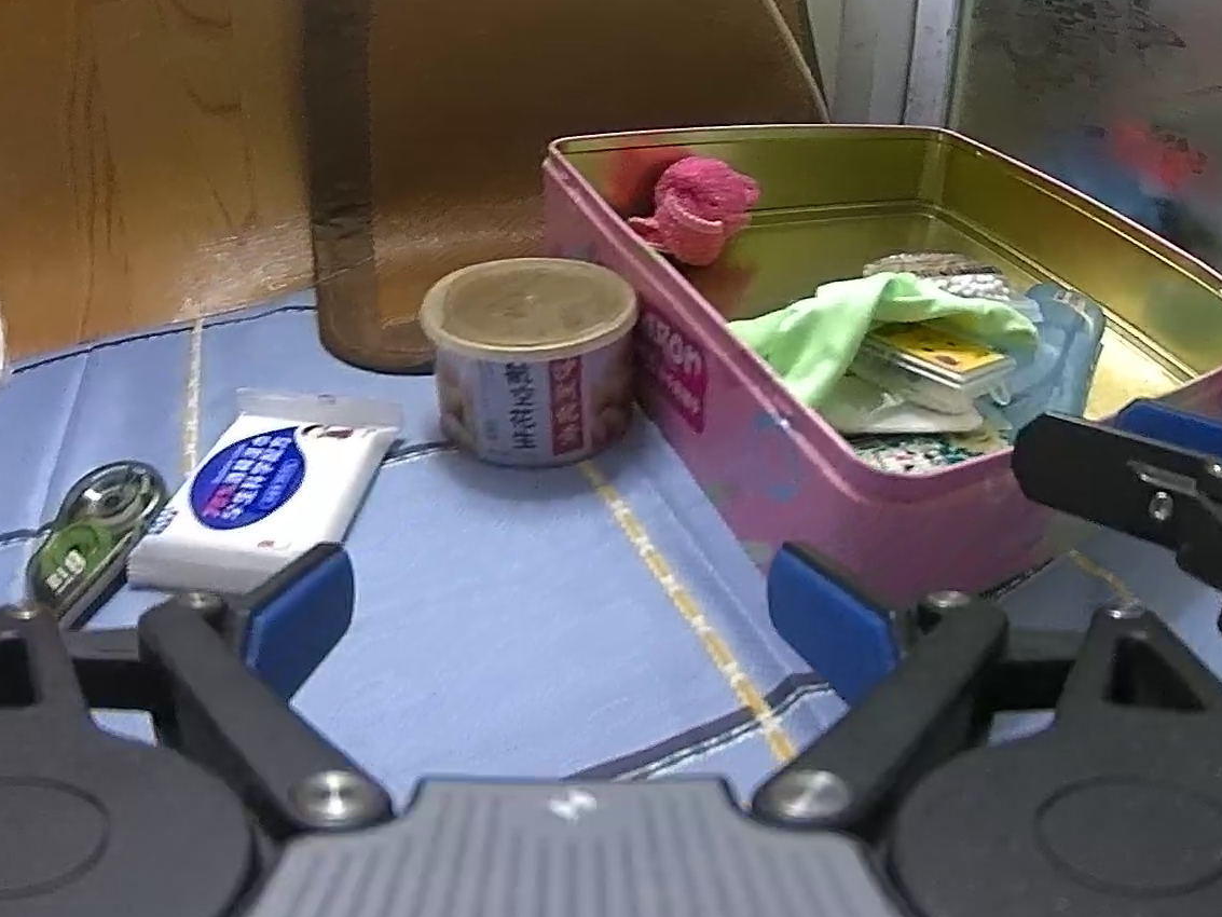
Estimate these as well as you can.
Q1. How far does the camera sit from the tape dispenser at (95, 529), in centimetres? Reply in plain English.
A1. The tape dispenser at (95, 529) lies at roughly 25.2 centimetres from the camera.

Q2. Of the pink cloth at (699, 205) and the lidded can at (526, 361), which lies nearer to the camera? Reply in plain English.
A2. Of the pink cloth at (699, 205) and the lidded can at (526, 361), nearest the camera position is the lidded can.

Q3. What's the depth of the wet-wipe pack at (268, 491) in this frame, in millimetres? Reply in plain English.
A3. The wet-wipe pack at (268, 491) sits 273 millimetres from the camera.

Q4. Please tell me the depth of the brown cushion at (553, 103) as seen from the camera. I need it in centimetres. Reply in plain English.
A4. The z-distance from the camera to the brown cushion at (553, 103) is 49.0 centimetres.

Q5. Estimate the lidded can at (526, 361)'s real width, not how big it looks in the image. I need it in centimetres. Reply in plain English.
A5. A gripper closing on the lidded can at (526, 361) needs an opening of about 7.5 centimetres.

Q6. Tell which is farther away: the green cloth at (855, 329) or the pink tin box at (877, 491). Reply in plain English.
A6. Between the green cloth at (855, 329) and the pink tin box at (877, 491), the one lying at greater depth is the green cloth.

